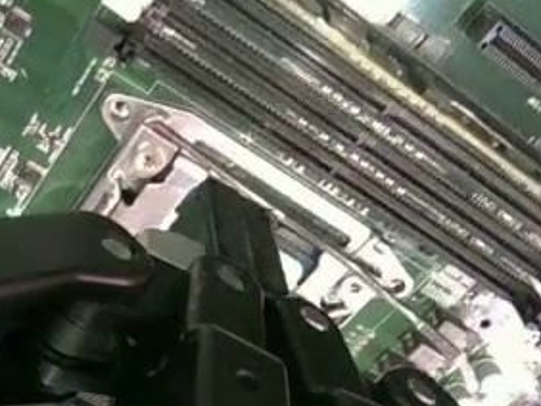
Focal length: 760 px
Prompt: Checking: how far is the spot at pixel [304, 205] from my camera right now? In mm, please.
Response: approximately 211 millimetres

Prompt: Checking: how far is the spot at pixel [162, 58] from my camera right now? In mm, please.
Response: approximately 187 millimetres

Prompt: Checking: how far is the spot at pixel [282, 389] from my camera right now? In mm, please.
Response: approximately 94 millimetres

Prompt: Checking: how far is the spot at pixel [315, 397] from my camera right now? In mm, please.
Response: approximately 104 millimetres

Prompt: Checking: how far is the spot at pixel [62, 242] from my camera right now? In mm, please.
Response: approximately 103 millimetres

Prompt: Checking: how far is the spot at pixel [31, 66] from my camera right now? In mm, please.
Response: approximately 189 millimetres

